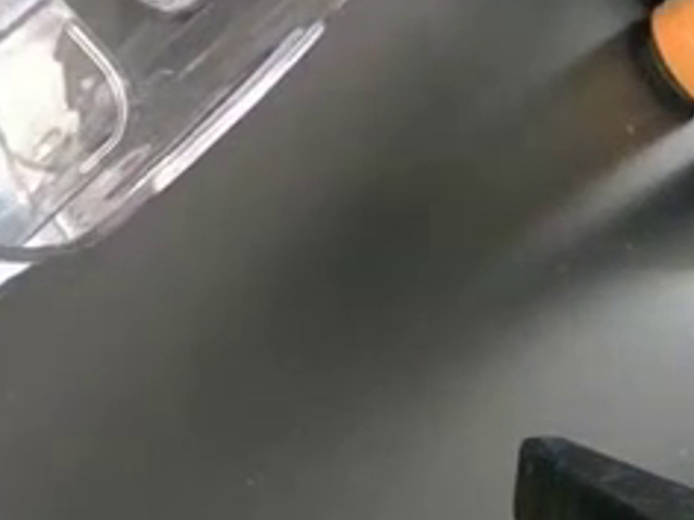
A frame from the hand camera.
Tell me whether the spot at 295,239 is closer to the camera than the spot at 421,145.
Answer: Yes.
Is the camera closer to the spot at 686,262 than to the spot at 445,515?
Answer: No.
Please compare the spot at 669,403 and the spot at 354,383 and say which is nearer to the camera.
Answer: That would be the spot at 354,383.
I'd like the distance from the camera to the spot at 416,189.
Answer: About 40.8 cm.
The spot at 421,145 is how far from the spot at 686,262?
Answer: Just about 18.6 cm.
How far is the spot at 669,403 located from the spot at 295,239?
Answer: I get 21.8 cm.
